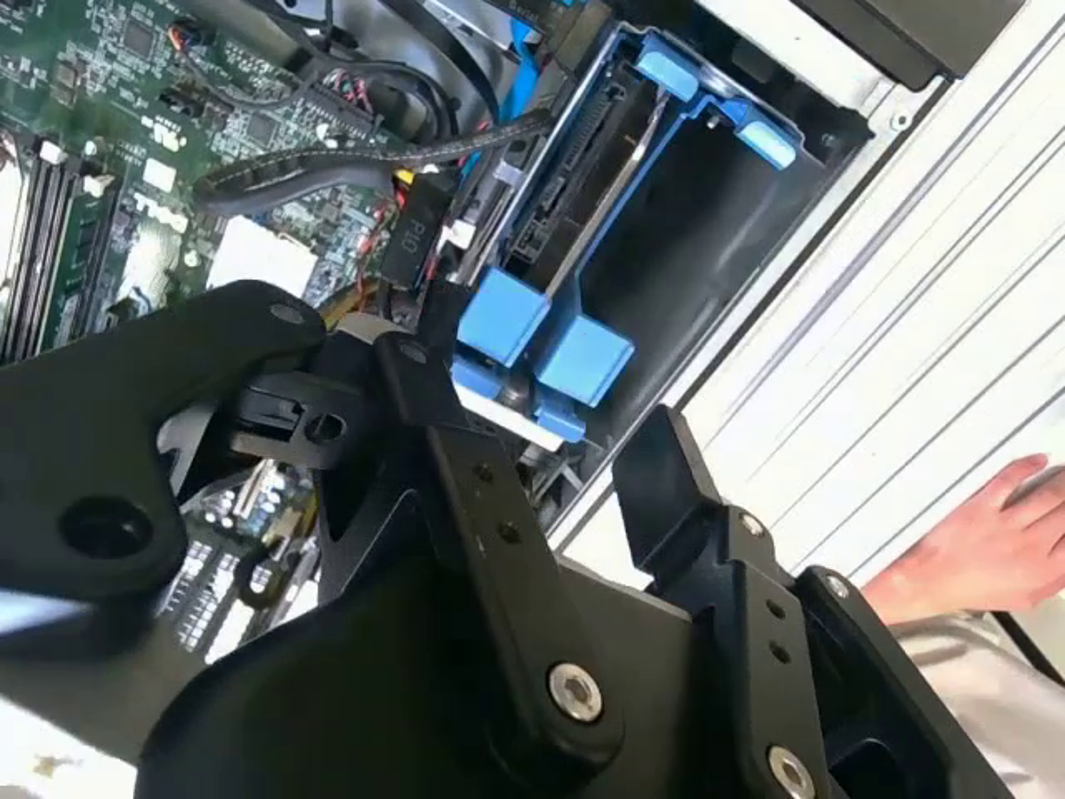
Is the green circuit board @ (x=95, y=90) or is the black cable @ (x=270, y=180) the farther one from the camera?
green circuit board
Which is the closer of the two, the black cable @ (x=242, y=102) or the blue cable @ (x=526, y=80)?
blue cable
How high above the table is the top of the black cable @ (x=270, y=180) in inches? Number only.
7.7
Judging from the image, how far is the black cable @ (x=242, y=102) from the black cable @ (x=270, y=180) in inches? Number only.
7.2
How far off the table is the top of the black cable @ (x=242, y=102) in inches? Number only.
0.8
